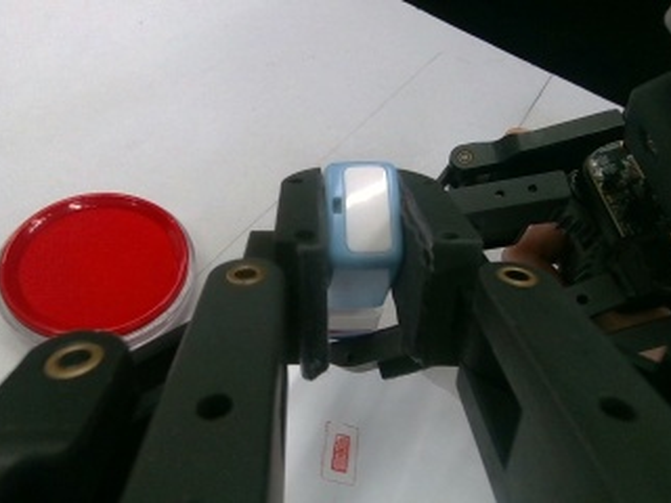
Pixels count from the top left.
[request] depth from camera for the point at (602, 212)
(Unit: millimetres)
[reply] 136 millimetres
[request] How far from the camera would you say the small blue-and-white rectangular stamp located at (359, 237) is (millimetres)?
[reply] 101 millimetres
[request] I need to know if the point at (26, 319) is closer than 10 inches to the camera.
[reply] Yes
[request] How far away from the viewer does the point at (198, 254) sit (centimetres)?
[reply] 22.3 centimetres
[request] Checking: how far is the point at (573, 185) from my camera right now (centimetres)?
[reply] 14.7 centimetres
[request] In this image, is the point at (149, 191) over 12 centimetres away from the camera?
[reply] Yes
